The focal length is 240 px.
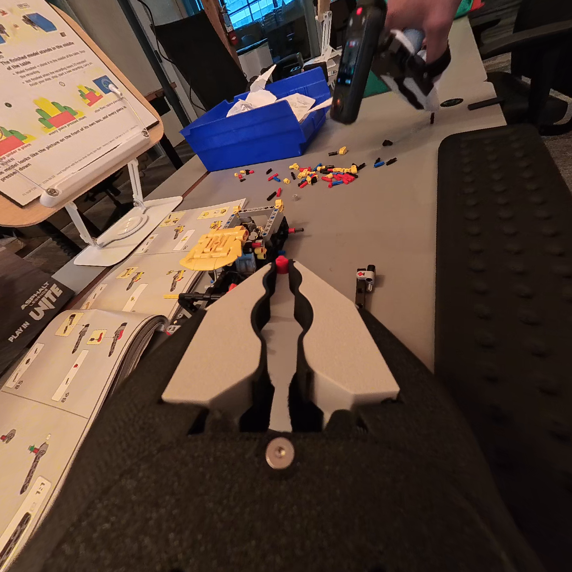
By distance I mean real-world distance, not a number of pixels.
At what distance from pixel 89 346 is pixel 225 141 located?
1.540 feet

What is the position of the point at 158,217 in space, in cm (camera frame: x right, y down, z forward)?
(-27.1, -14.5, 51.0)

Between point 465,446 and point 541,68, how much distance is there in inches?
43.05

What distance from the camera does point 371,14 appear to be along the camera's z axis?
0.889ft

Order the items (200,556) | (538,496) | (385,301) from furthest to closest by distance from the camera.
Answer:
(385,301) > (538,496) > (200,556)

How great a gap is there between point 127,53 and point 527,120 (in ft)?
16.451

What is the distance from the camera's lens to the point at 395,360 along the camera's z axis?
74 mm

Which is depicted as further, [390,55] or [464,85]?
[464,85]

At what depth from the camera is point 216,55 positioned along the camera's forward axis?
4.199 ft

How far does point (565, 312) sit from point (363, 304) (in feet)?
0.400

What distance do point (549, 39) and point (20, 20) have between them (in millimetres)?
1105

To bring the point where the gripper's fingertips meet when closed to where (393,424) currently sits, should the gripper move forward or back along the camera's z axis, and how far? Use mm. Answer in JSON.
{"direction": "back", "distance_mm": 94}

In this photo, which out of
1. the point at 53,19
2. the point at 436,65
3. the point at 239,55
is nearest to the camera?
the point at 436,65

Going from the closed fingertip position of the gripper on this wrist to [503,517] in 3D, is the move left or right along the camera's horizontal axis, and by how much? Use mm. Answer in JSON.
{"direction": "right", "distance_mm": 41}

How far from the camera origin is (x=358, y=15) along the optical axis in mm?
279

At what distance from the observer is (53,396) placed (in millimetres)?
255

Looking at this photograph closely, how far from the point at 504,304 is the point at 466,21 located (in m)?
1.250

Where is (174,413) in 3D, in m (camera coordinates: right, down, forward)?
(-0.028, 0.032, 0.060)

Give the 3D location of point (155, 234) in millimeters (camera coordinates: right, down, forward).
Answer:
(-253, -100, 464)

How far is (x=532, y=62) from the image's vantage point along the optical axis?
2.211 ft

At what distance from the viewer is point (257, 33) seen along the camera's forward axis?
4967 millimetres

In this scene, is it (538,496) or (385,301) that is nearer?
(538,496)

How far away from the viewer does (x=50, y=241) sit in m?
2.818

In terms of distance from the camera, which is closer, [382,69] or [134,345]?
[134,345]

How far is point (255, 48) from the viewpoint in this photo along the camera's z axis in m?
4.114

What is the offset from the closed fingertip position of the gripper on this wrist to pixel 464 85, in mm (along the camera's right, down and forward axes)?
(354, -383, 323)

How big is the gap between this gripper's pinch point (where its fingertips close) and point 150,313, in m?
0.232
